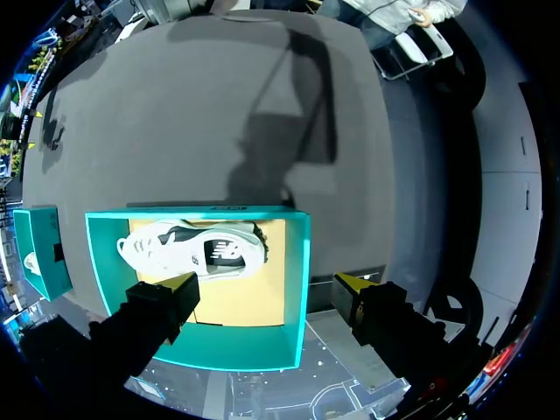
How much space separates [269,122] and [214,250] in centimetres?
27.3

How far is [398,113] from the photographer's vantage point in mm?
1169

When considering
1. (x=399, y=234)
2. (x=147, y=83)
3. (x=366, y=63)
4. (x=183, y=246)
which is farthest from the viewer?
(x=399, y=234)

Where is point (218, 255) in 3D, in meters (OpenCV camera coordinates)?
(-0.096, 0.082, 0.310)

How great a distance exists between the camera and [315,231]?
0.381 meters

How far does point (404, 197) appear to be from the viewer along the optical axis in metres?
1.220

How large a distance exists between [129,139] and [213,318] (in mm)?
473

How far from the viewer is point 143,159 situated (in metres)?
0.332

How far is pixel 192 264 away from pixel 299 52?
1.740ft

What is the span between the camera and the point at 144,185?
13.24 inches

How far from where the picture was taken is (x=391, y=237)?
40.7 cm

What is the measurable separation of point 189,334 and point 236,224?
288 millimetres

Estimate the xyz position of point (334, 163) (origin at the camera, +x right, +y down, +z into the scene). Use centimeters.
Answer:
(13.3, -9.7, 37.5)

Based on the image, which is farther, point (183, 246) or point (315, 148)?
point (315, 148)

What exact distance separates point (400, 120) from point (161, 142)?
1.692m

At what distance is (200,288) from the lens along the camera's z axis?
35.8 cm

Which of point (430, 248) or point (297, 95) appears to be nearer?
point (297, 95)

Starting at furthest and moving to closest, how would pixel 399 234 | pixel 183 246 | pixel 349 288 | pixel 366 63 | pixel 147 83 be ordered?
pixel 399 234 > pixel 366 63 > pixel 147 83 > pixel 183 246 > pixel 349 288

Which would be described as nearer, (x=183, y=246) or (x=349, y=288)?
(x=349, y=288)

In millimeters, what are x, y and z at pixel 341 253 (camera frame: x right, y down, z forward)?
(156, 102, 393)

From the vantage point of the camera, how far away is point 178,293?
0.264 feet

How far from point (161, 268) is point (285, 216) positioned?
8.84 inches

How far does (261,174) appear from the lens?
0.361 m
